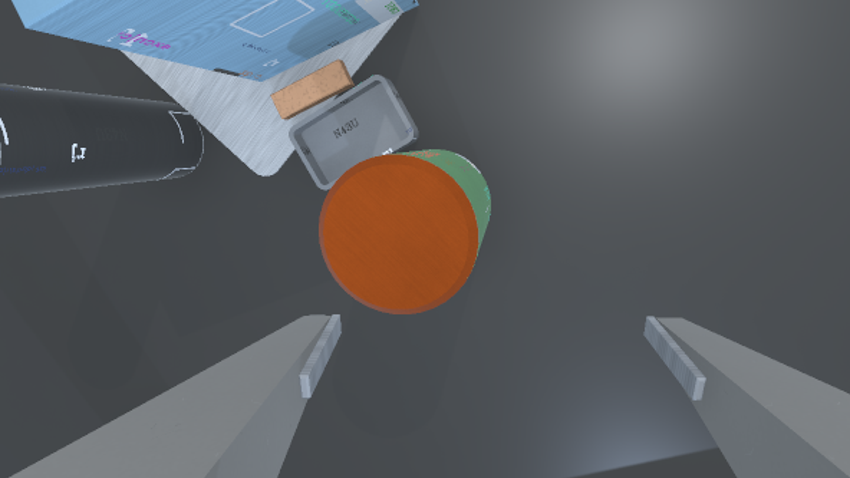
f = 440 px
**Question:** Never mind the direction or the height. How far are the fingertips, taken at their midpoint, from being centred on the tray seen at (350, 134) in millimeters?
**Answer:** 114

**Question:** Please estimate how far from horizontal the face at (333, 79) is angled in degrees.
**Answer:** 0

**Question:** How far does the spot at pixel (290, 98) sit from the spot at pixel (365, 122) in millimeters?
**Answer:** 51

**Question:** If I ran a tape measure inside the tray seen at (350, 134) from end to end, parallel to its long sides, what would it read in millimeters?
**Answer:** 69

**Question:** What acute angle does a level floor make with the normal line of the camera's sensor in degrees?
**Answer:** 73

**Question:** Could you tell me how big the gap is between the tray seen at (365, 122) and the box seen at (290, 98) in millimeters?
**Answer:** 5

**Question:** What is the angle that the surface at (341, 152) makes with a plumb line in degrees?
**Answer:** 90

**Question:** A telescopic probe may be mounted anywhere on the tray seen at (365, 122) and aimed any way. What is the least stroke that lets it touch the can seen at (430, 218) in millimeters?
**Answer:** 7

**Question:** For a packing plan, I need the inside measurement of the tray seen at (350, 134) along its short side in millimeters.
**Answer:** 41

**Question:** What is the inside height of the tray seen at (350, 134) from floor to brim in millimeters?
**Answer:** 12

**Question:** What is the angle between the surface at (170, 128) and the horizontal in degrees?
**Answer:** 90

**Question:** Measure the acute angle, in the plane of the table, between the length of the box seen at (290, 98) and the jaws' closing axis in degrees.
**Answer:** 25

